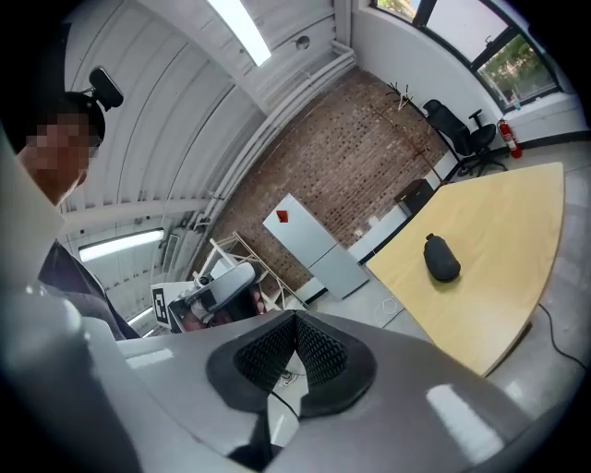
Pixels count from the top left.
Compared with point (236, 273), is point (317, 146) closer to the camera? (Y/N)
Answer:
N
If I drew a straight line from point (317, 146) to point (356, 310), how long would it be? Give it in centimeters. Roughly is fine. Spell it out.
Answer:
two hundred thirty-nine centimetres
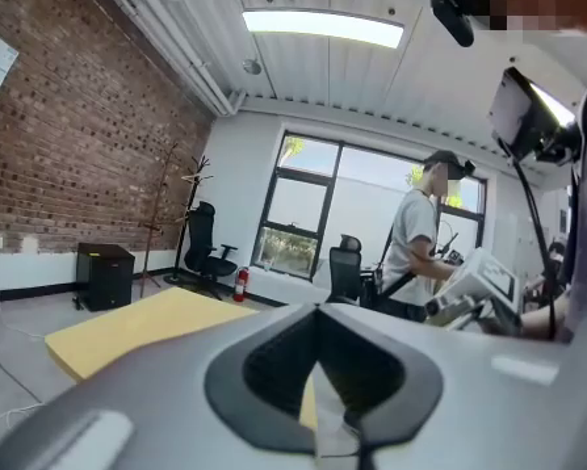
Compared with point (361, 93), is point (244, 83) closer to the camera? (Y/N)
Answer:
N
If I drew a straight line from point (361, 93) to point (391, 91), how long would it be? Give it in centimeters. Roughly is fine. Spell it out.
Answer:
thirty-nine centimetres
